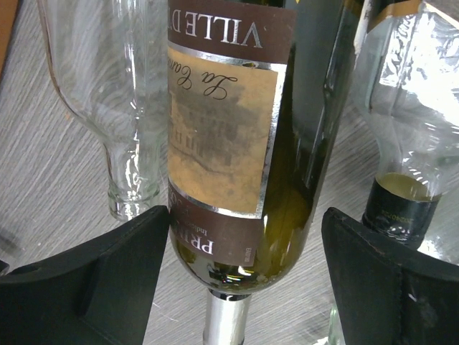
What's the fingertip-to-target distance if the target is the bottle near 262,57?
A: 7.8 cm
B: 4.1 cm
A

What's the fingertip-to-target distance if the target is the label near 231,36?
A: 3.9 cm
B: 8.3 cm
B

